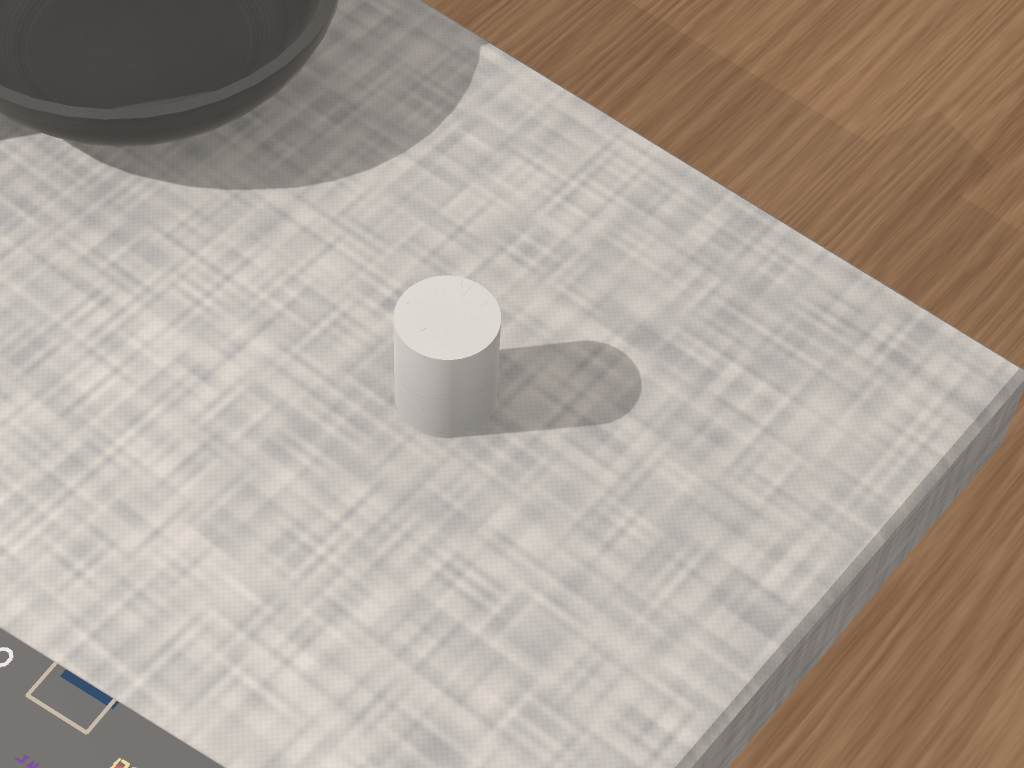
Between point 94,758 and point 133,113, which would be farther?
point 133,113

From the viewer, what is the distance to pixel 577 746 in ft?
1.29

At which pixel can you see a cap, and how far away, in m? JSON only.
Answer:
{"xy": [446, 355], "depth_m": 0.413}

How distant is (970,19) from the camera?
1782 mm

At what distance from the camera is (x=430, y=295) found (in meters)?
0.42

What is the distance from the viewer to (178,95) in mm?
483

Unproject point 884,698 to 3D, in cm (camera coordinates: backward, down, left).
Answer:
(-139.1, 20.8, -24.7)

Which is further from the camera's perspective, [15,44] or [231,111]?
[15,44]

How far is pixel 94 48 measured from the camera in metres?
0.49

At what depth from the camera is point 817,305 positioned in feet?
1.50

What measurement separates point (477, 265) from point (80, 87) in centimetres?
10.3

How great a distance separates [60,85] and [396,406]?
0.387ft

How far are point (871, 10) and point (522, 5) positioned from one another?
297mm

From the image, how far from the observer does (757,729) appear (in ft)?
1.40

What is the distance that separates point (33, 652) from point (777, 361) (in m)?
0.17

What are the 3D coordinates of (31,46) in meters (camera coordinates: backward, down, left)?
(-0.491, -0.079, 0.112)

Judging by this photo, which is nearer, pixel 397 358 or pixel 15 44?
pixel 397 358

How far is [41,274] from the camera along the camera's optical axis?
0.46 m
